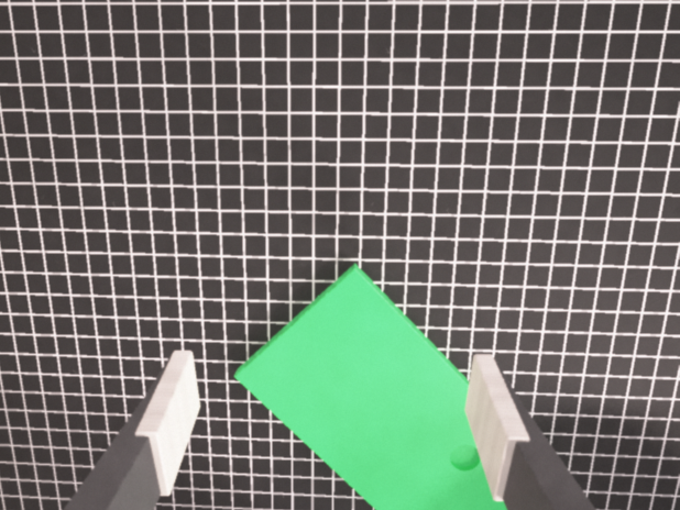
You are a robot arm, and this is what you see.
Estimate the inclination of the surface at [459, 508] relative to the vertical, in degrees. 90
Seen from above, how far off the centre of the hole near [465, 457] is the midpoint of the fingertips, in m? 0.093
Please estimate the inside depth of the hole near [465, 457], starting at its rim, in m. 0.003
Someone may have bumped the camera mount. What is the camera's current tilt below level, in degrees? 76
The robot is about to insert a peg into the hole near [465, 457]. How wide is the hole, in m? 0.015
